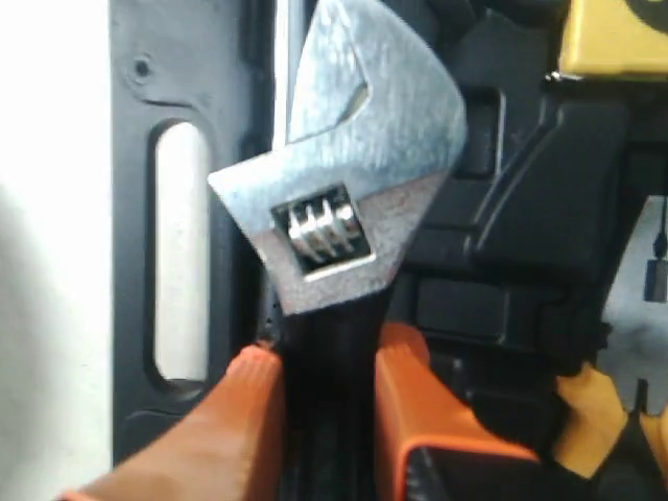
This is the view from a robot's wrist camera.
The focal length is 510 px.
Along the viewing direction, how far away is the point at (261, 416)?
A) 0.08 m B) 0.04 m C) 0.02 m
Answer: A) 0.08 m
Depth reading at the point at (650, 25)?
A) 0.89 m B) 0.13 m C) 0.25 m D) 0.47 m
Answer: B) 0.13 m
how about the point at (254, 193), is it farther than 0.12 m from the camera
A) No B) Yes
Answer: A) No
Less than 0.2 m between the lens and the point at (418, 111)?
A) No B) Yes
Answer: B) Yes
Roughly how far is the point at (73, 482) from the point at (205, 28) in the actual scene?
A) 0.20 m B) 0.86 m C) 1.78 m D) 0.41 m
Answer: A) 0.20 m
